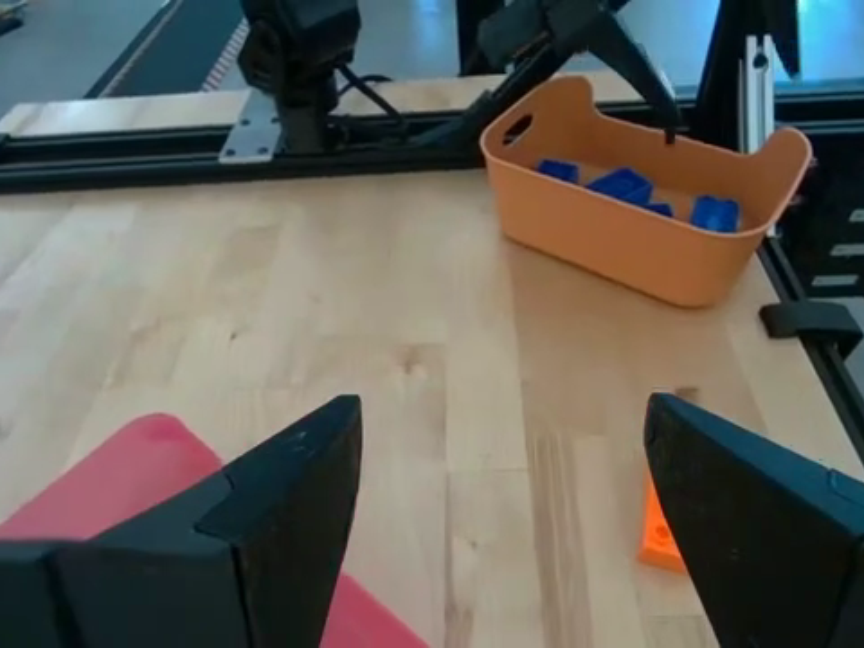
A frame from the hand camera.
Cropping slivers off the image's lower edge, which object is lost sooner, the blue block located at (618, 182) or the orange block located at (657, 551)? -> the orange block
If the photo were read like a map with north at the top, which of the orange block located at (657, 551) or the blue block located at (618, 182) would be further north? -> the blue block
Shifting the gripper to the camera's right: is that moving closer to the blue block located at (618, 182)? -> yes
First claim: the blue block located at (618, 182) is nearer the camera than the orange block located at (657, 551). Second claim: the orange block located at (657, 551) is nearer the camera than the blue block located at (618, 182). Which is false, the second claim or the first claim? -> the first claim
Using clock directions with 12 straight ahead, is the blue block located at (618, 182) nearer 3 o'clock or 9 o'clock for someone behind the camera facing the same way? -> 3 o'clock
